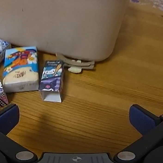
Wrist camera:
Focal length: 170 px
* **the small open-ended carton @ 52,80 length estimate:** 5.3 cm
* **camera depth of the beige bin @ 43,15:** 20.1 cm
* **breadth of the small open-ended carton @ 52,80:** 2.7 cm
